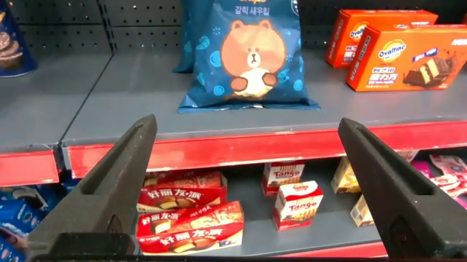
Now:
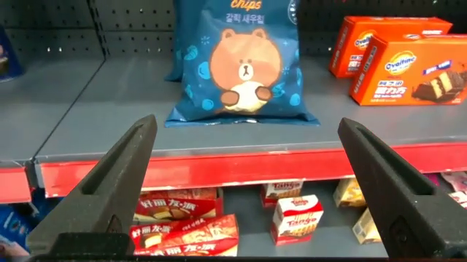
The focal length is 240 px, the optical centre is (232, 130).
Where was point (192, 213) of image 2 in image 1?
[197, 202]
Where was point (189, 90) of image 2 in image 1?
[201, 78]
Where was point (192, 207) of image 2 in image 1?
[197, 196]
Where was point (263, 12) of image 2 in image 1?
[269, 5]
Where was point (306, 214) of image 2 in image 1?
[306, 198]
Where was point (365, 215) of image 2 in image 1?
[362, 199]
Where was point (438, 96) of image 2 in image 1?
[426, 81]
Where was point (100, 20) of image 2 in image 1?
[108, 16]
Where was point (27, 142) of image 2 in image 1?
[51, 128]
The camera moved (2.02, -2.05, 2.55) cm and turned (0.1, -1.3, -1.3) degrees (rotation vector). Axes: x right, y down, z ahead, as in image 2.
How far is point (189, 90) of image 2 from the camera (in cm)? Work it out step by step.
Same point in image 1: (201, 78)
Lens distortion: small
With the camera's turn undone = (201, 78) rotated by (-0.1, 1.3, 1.3) degrees = (208, 78)
Parallax in x = 208 - 189 = 19 px
Pixels from centre = 208 - 232 = -24 px
Depth = (focal length × move right - pixels from centre × move ahead) / parallax = (240 × 2.02 - (-24) × 2.55) / 19 = (484.8 - (-61.2)) / 19 = 546 / 19 = 28.7 cm
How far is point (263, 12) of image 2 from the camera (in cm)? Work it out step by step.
Same point in image 1: (269, 5)
Lens distortion: small
With the camera's turn undone = (269, 5) rotated by (-0.1, 1.3, 1.3) degrees = (277, 6)
Parallax in x = 277 - 263 = 14 px
Pixels from centre = 277 - 232 = 45 px
Depth = (focal length × move right - pixels from centre × move ahead) / parallax = (240 × 2.02 - 45 × 2.55) / 14 = (484.8 - 114.75) / 14 = 370.05 / 14 = 26.4 cm
